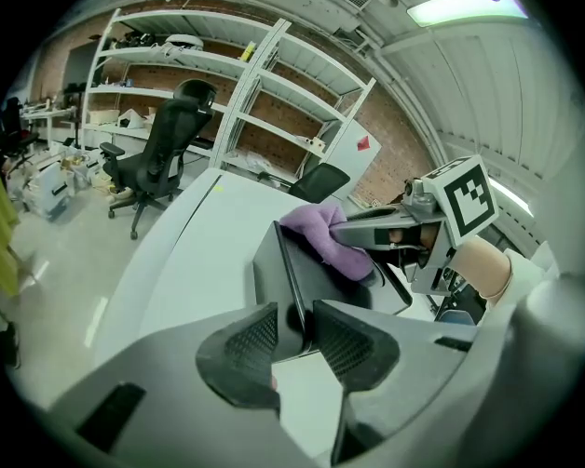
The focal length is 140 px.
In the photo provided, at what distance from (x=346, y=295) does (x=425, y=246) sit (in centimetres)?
10.7

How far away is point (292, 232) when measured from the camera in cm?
18.6

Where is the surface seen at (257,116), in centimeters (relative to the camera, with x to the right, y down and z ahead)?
(-45.0, -149.0, 146.3)

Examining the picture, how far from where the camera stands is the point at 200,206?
25.4 centimetres

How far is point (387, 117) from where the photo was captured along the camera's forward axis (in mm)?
1646

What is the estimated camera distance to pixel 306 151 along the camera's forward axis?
185.5cm

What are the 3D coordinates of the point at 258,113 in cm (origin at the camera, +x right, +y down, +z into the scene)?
(-43.6, -152.7, 143.5)

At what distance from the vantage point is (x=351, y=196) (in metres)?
2.346

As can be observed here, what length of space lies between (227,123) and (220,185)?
1.130 metres

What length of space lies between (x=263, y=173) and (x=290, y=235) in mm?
1168

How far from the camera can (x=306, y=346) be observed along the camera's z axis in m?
0.095

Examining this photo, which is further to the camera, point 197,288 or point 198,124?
point 198,124

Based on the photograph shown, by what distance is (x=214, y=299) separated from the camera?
0.149 m

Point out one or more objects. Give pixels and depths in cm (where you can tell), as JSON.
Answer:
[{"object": "cloth", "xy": [321, 238], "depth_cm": 17.6}, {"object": "black office chair", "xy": [158, 152]}]

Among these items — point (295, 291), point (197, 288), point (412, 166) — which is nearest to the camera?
point (295, 291)

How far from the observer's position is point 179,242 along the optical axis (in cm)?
17.4

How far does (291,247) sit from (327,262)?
51mm

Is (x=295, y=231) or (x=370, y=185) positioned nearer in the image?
(x=295, y=231)
